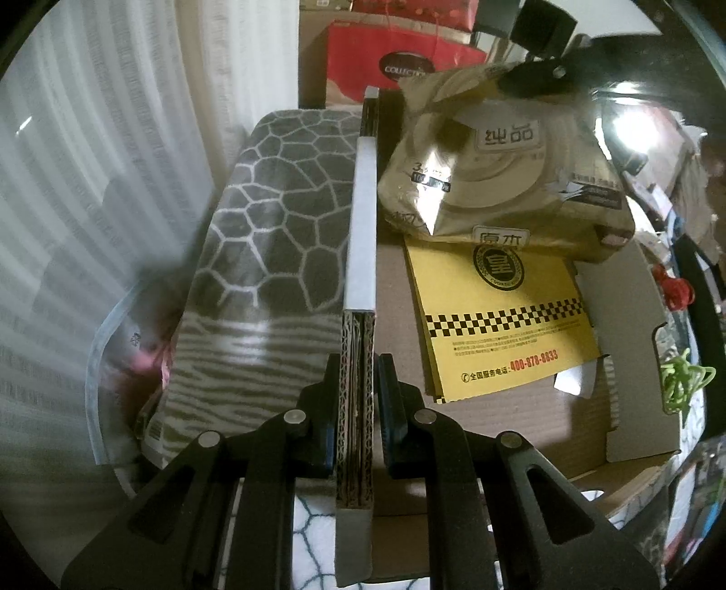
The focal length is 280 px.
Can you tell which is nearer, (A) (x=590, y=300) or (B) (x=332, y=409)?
(B) (x=332, y=409)

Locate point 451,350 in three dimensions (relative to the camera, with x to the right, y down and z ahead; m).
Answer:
(0.046, 0.026, 0.136)

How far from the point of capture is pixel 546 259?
0.548ft

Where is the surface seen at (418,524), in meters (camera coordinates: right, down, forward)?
(0.026, 0.104, 0.096)

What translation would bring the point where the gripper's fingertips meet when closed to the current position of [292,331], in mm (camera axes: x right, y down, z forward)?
(-35, -19, 8)

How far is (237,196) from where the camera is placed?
0.18 meters

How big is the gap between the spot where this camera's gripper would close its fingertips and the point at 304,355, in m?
0.03

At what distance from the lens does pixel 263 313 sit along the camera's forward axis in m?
0.14

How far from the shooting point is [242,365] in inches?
5.02

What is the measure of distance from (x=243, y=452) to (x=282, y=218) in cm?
14.5

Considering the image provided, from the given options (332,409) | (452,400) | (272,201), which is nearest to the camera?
(332,409)

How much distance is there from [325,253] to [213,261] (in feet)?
0.23

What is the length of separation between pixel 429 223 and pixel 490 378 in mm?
89

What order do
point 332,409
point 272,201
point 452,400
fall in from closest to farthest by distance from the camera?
1. point 332,409
2. point 452,400
3. point 272,201

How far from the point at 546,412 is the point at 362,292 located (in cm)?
13.2

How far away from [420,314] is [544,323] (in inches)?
3.25

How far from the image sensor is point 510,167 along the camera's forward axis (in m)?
0.13

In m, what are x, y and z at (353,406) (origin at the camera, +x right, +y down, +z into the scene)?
(-0.002, 0.031, 0.076)

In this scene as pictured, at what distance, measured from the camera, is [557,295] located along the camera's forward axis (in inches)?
6.13

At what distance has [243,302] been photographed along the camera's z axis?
0.14 metres

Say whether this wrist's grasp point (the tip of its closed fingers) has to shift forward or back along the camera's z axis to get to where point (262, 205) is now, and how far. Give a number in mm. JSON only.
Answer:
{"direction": "forward", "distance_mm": 43}

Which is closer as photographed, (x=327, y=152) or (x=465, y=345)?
(x=465, y=345)

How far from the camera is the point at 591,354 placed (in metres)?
0.14

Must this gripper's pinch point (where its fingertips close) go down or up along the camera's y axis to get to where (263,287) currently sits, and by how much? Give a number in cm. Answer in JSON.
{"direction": "up", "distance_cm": 4.2}

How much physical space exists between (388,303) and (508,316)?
7.2cm

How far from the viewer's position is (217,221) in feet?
0.54

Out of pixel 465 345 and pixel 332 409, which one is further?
pixel 465 345
